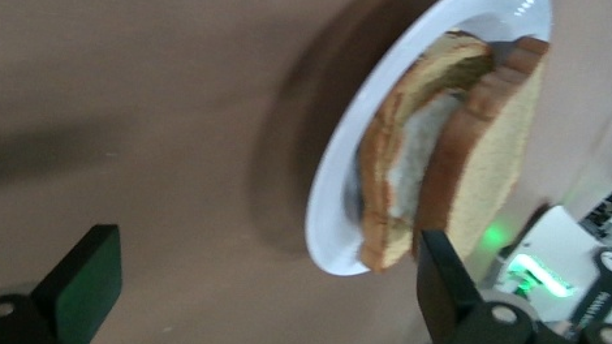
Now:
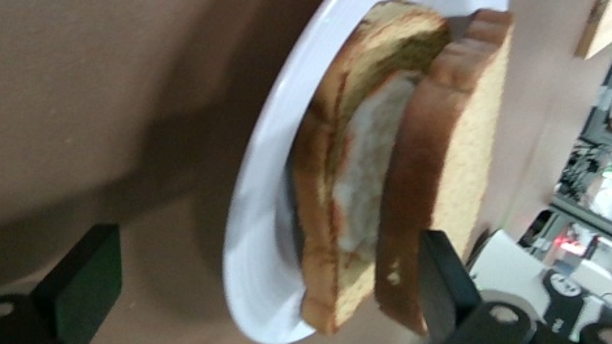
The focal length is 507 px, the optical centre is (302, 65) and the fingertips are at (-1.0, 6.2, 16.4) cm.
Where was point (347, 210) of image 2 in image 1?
[396, 189]
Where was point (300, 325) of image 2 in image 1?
[357, 264]
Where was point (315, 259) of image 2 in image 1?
[371, 220]
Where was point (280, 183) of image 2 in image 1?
[349, 163]
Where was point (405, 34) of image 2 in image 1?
[452, 61]
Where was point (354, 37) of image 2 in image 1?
[410, 67]
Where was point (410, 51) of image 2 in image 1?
[456, 73]
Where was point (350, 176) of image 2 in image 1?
[399, 166]
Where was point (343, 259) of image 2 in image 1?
[391, 222]
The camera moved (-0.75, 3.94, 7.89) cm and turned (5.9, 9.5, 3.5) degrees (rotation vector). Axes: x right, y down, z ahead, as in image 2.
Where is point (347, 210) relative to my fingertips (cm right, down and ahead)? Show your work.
Match in image 1: (396, 189)
Lens distortion: small
Without the rotation = (396, 189) rotated by (-5.9, -9.5, -3.5) degrees = (321, 240)
Disparity in y = 240 - 210 = 30 px
Pixels from centre = 240 - 65 = 175 px
Depth = (focal length × move down - pixels from centre × move ahead) / disparity = (507 × 3.94 - 175 × 7.89) / 30 = (1997.58 - 1380.75) / 30 = 616.83 / 30 = 20.6 cm
Right of the camera = (x - centre x) × depth / focal length = (347 - 302) × 20.6 / 507 = 1.8 cm
Down from the camera = (y - centre y) × depth / focal length = (210 - 65) × 20.6 / 507 = 5.9 cm
From the fingertips = (right, down, depth) - fingertips = (1.8, 5.9, 20.6) - (-1.0, 6.2, 16.4) = (2.8, -0.3, 4.2) cm
Between the fingers? no
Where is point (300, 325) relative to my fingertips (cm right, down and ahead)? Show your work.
Match in image 1: (357, 264)
Lens distortion: small, but the parallax is too slight for a reliable depth
Depth ≈ 23.4 cm
Right of the camera = (x - centre x) × depth / focal length = (300 - 302) × 23.4 / 507 = -0.1 cm
Down from the camera = (y - centre y) × depth / focal length = (325 - 65) × 23.4 / 507 = 12.0 cm
From the fingertips = (right, down, depth) - fingertips = (-0.1, 12.0, 23.4) - (-1.0, 6.2, 16.4) = (0.9, 5.8, 7.0) cm
Between the fingers? no
